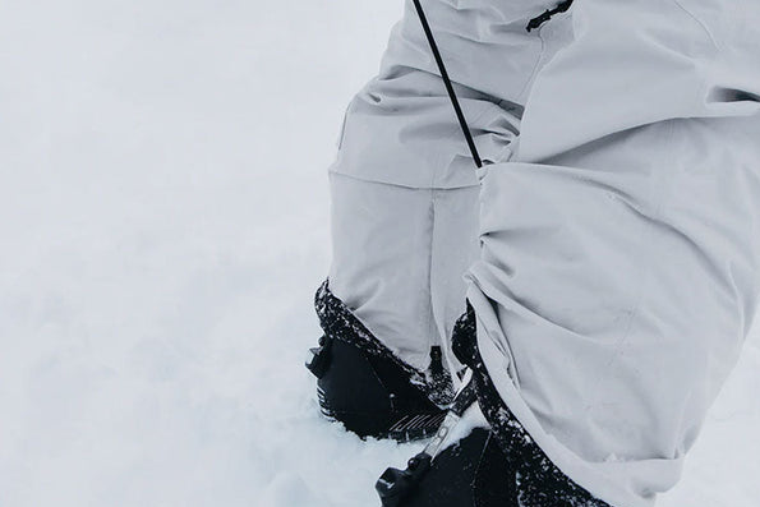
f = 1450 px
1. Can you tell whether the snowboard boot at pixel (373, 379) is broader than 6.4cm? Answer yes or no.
yes
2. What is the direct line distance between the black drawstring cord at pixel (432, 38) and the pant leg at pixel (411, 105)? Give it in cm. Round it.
8cm
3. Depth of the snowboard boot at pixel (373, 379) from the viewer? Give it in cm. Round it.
123cm
